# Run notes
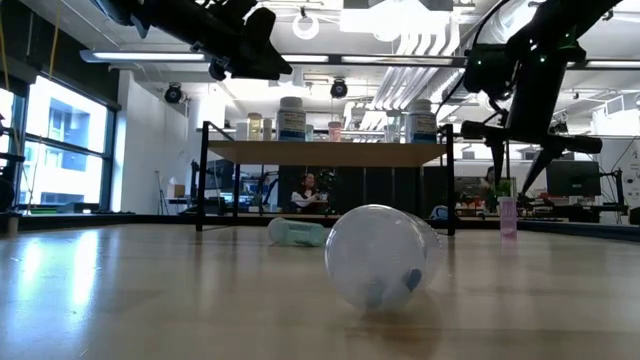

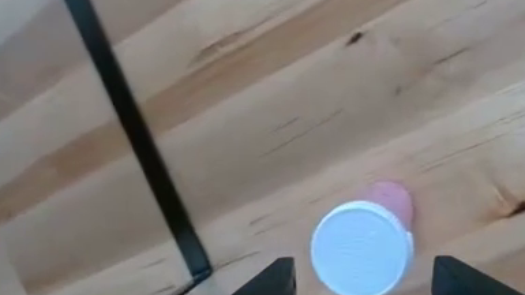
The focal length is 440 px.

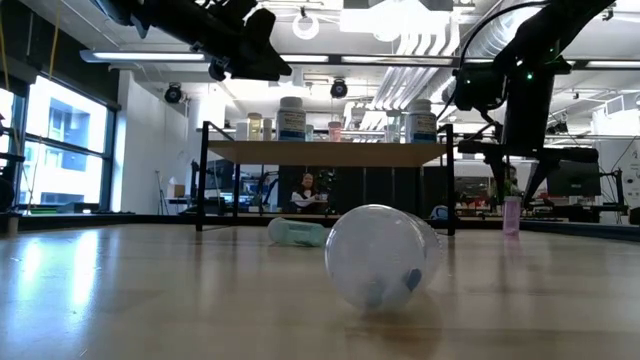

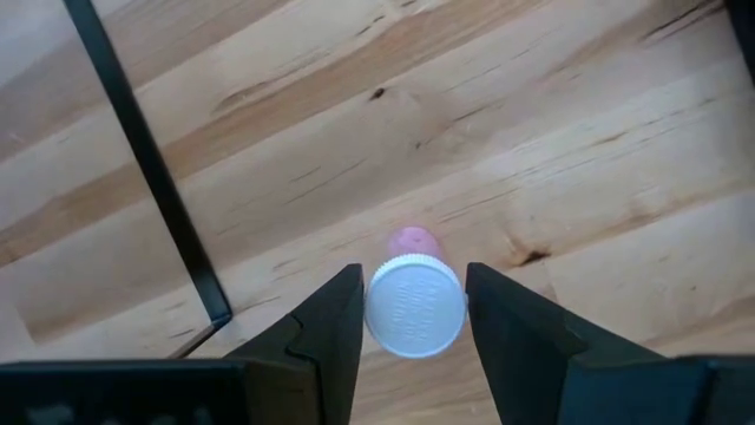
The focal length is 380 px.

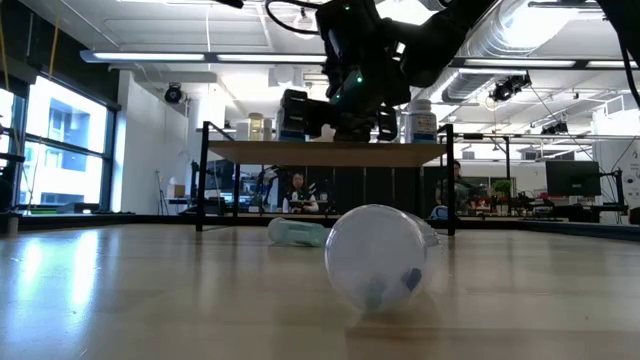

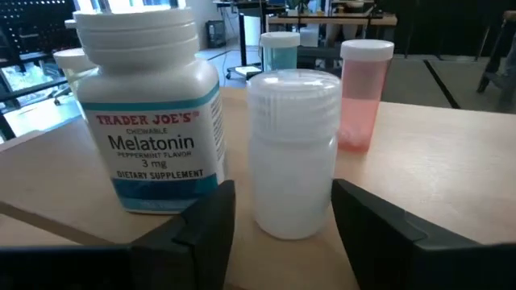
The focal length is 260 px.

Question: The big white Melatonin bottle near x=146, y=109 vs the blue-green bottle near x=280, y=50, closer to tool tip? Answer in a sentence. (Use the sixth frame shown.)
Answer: Closest is the big white Melatonin bottle.

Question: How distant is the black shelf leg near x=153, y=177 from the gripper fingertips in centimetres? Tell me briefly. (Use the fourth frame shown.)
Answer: Close to 13.9 cm.

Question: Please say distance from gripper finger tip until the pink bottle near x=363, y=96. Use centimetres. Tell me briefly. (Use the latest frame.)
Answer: 7.5 cm, roughly.

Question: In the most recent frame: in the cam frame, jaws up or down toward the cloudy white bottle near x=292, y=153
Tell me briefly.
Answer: In the picture, up.

